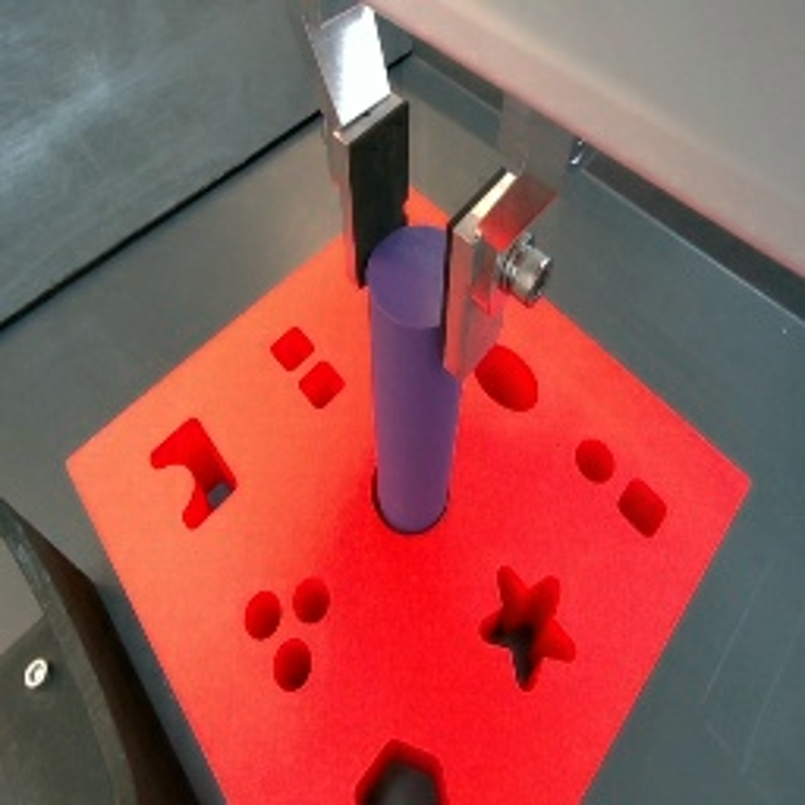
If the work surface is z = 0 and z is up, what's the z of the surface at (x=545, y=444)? 4.9 cm.
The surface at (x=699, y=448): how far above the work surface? 4.9 cm.
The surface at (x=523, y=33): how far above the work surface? 21.4 cm.
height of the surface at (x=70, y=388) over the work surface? 0.0 cm.
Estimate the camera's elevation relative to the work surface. 25.0 cm.
